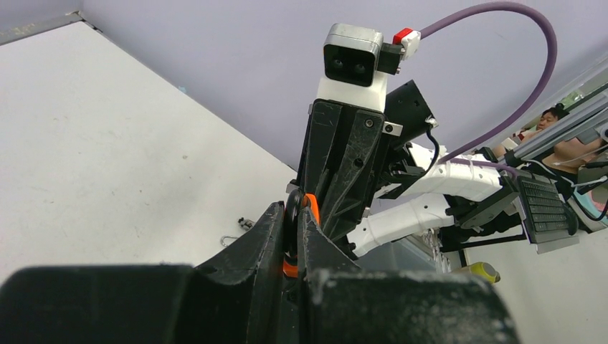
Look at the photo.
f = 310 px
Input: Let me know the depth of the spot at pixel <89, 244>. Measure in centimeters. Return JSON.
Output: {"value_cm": 47.9}
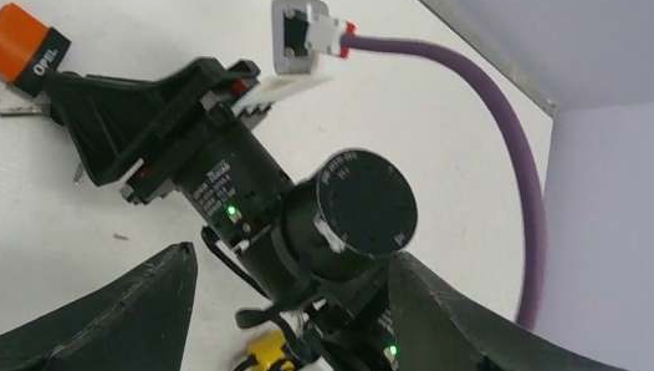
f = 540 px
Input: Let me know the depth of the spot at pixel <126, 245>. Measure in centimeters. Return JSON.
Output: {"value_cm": 40.0}
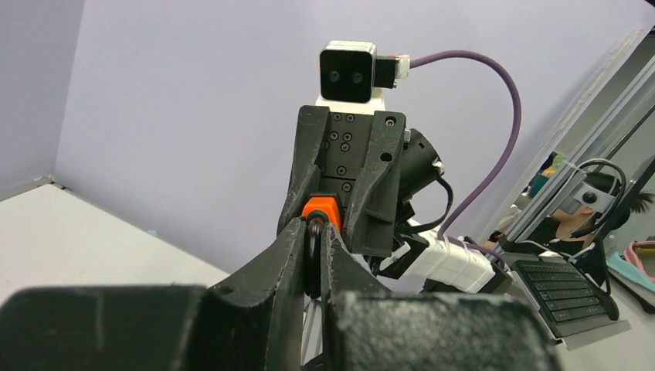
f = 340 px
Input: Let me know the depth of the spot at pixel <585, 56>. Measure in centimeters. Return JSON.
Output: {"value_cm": 64.7}
